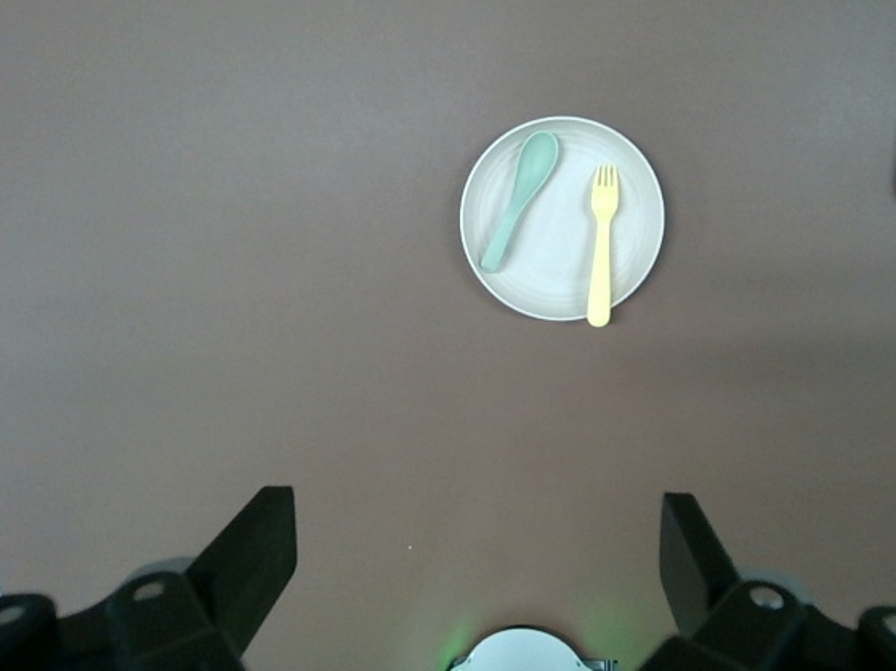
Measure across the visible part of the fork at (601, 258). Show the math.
True size ≈ 15.8 cm
Edge pixels: (599, 326), (606, 166)
Apparent size = √((606 - 599)² + (326 - 166)²) = 160 px
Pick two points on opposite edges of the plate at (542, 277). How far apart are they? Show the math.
True size ≈ 20.1 cm
Edge pixels: (460, 218), (664, 218)
Apparent size = 664 - 460 = 204 px
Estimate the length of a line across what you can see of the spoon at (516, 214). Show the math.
True size ≈ 14.3 cm
Edge pixels: (497, 269), (546, 134)
Apparent size = √((546 - 497)² + (269 - 134)²) = 144 px
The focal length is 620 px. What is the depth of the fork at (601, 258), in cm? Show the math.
Distance from the camera = focal length × true size / apparent size = 620 × 15.8 / 160 = 61.2 cm
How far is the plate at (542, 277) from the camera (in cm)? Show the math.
Distance from the camera = focal length × true size / apparent size = 620 × 20.1 / 204 = 61.1 cm
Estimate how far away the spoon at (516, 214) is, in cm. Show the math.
Distance from the camera = focal length × true size / apparent size = 620 × 14.3 / 144 = 61.6 cm
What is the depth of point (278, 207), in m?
0.646
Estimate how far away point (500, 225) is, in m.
0.623
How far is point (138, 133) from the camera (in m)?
0.643
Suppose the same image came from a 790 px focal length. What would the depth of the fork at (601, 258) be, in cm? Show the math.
Distance from the camera = focal length × true size / apparent size = 790 × 15.8 / 160 = 78.0 cm
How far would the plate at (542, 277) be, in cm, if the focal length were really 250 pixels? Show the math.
Distance from the camera = focal length × true size / apparent size = 250 × 20.1 / 204 = 24.6 cm
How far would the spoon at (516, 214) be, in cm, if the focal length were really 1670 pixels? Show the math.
Distance from the camera = focal length × true size / apparent size = 1670 × 14.3 / 144 = 165.8 cm
